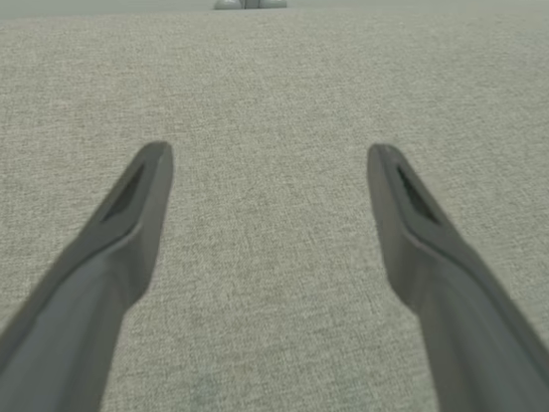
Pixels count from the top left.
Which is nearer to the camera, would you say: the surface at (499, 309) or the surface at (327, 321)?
The surface at (499, 309).
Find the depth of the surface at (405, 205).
About 87 mm.
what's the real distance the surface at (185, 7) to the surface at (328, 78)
About 433 mm.
